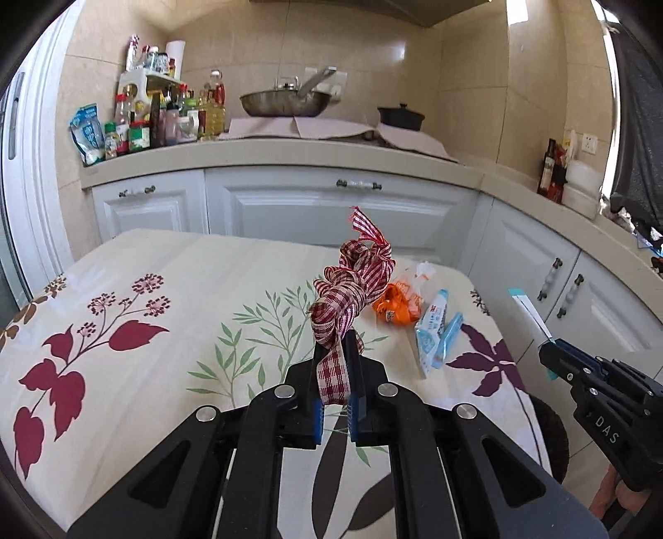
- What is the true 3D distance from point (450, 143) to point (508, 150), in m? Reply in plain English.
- Point (450, 143) and point (508, 150) sit about 0.322 meters from each other.
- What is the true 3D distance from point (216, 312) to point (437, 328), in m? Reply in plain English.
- Point (216, 312) and point (437, 328) sit about 0.250 meters from each other.
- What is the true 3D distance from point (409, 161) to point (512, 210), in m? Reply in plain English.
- Point (409, 161) and point (512, 210) sit about 0.326 meters from each other.
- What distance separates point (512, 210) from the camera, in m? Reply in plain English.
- Point (512, 210) sits 0.568 meters from the camera.
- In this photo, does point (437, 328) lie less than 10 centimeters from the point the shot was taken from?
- no
